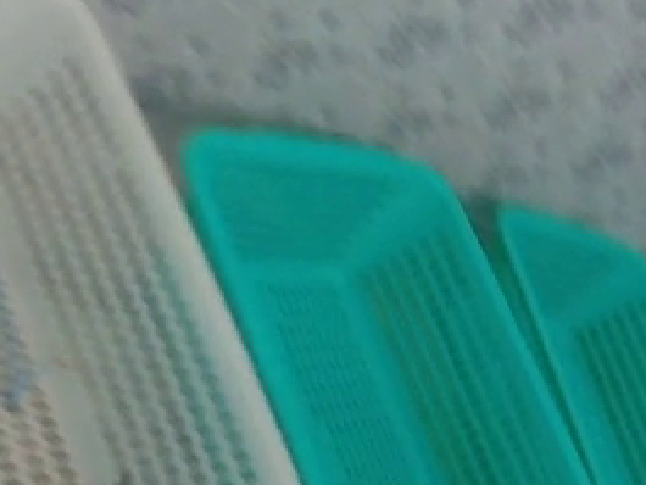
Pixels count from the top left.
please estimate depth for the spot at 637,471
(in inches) 34.5 in.
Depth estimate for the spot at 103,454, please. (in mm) 497 mm.
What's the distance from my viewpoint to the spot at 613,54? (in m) 0.704 m.
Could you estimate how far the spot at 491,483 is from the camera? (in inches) 26.2 in.
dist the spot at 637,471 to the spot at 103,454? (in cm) 56.7 cm.
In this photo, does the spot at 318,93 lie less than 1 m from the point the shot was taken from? Yep.
